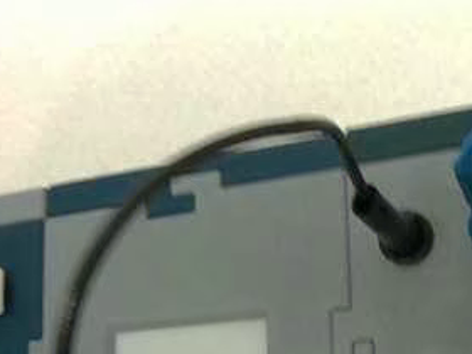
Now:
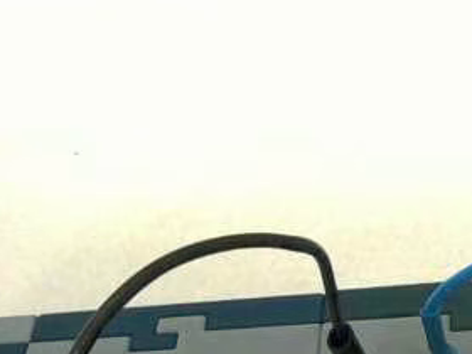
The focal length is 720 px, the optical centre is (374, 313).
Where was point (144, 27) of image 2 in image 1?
out of view
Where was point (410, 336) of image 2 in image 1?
[446, 182]
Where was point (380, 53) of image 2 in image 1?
out of view
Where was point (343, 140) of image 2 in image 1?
out of view
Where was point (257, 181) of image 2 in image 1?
out of view
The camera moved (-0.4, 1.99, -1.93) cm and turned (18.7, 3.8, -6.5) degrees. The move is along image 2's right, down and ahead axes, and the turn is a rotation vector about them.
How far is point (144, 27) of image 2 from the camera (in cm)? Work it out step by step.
In image 1: out of view, so can't triangulate
Estimated depth ~ 43.4 cm
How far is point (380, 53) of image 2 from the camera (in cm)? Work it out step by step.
In image 1: out of view, so can't triangulate
Estimated depth ~ 37.8 cm
